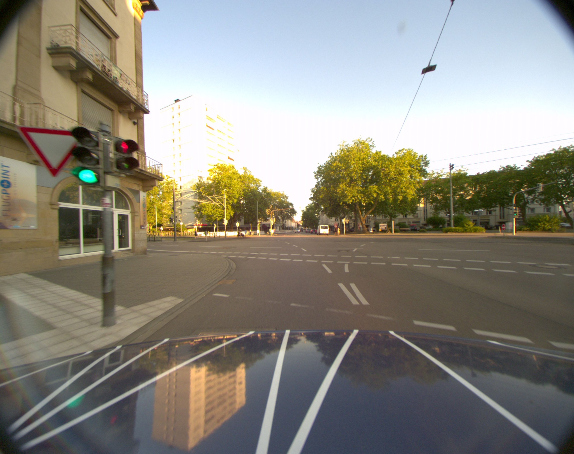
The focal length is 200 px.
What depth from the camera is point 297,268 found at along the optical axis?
8392 millimetres

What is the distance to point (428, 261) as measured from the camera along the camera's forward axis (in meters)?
8.66

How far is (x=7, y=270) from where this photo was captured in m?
6.24

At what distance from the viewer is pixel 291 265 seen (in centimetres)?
911

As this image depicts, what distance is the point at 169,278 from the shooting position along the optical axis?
7.00 metres

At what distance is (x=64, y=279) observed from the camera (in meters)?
6.45

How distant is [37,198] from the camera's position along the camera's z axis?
23.1 ft

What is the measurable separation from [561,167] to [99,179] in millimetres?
74926

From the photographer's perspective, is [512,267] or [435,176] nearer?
[512,267]

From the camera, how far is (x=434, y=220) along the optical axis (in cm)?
4790

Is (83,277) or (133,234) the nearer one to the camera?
(83,277)

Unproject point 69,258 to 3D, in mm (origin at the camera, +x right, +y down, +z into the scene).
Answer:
(-8857, 1187, 8167)

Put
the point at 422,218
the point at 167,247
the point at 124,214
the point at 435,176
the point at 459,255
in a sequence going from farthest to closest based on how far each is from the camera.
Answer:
the point at 422,218
the point at 435,176
the point at 167,247
the point at 124,214
the point at 459,255

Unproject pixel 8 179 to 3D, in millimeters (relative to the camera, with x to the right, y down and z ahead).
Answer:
(-8728, -1538, 6281)

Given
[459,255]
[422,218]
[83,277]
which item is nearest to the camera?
[83,277]

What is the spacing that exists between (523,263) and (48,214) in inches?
702

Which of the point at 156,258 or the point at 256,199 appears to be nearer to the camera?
the point at 156,258

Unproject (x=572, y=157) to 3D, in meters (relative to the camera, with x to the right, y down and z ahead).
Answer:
(58.83, -14.76, 41.75)

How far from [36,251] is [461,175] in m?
75.5

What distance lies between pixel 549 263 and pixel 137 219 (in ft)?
62.2

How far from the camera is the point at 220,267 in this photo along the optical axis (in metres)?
8.80

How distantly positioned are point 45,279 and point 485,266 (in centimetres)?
1508

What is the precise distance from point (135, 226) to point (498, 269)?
16.6m
